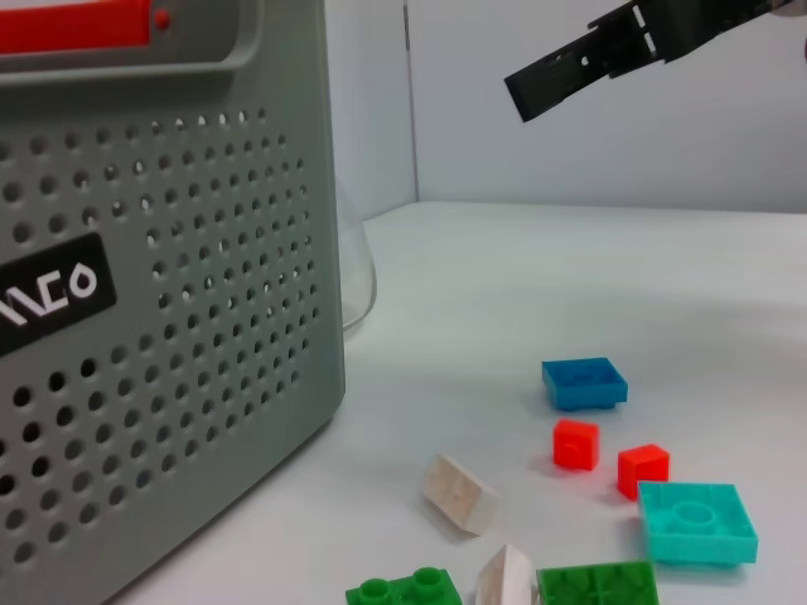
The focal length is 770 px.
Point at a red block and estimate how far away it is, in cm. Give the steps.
Pixel: (646, 463)
Opposite edges: (618, 472), (668, 472)
Span in pixels = 668 - 618 = 50 px
Physical span ≈ 1.7 cm
Depth = focal length · physical span / span in pixels = 770 · 1.7 / 50 = 26.2 cm
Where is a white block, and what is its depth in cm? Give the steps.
Pixel: (508, 576)
Opposite edges: (479, 574), (535, 574)
Span in pixels = 535 - 479 = 56 px
Physical span ≈ 1.7 cm
Depth = focal length · physical span / span in pixels = 770 · 1.7 / 56 = 23.4 cm
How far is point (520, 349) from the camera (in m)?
0.425
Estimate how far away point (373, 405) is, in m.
0.370
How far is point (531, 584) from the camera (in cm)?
22.1
